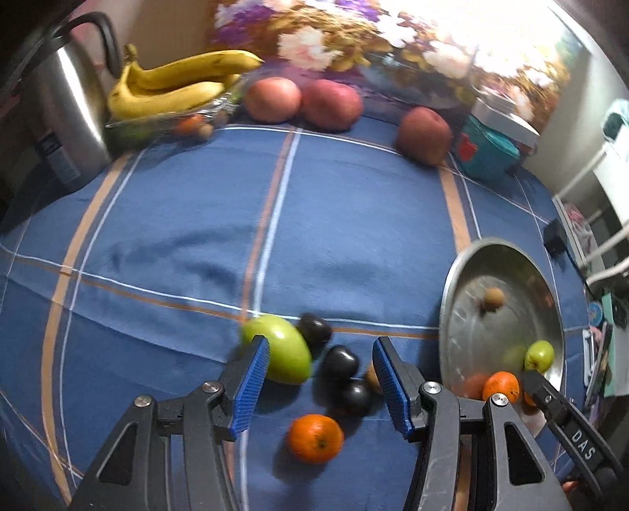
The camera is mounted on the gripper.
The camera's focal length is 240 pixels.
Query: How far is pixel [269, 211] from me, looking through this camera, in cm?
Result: 21.3 cm
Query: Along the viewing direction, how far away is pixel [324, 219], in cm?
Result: 21.8 cm
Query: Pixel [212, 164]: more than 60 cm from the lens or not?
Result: No
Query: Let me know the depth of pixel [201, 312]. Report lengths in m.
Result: 0.170 m
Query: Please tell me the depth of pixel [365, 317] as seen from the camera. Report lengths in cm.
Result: 18.9 cm
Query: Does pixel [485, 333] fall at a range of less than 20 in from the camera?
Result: Yes
